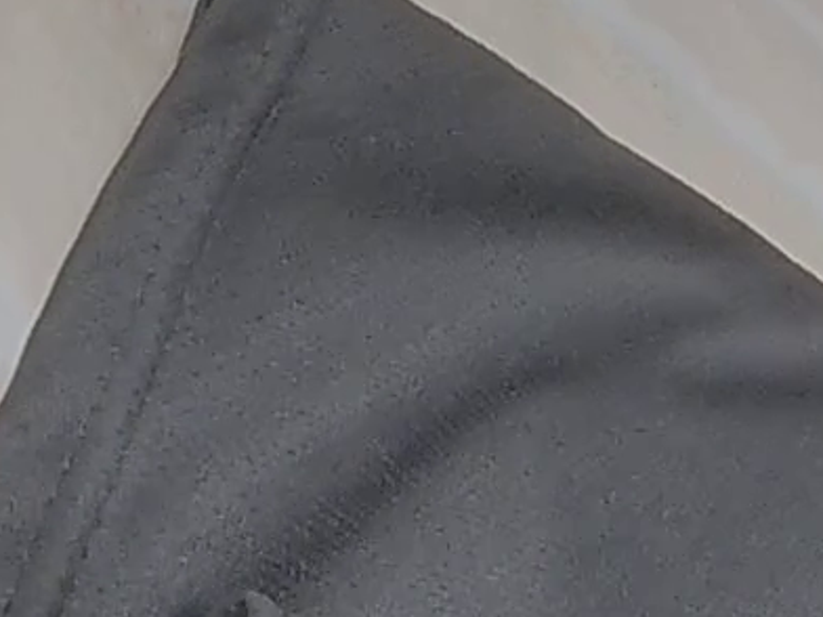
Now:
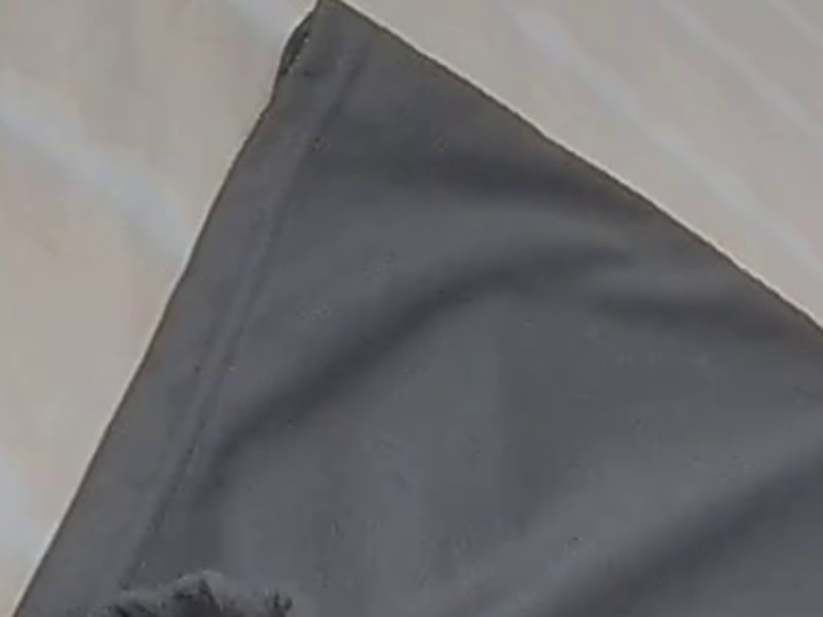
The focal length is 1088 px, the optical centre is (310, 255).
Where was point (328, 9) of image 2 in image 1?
out of view
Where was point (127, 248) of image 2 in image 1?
out of view
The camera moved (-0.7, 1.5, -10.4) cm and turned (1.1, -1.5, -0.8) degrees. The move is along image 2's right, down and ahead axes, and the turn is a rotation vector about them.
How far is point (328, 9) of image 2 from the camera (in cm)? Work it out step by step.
Match in image 1: out of view, so can't triangulate
Depth ≈ 27.9 cm
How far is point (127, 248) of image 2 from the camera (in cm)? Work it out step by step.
Match in image 1: out of view, so can't triangulate
Depth ≈ 22.6 cm
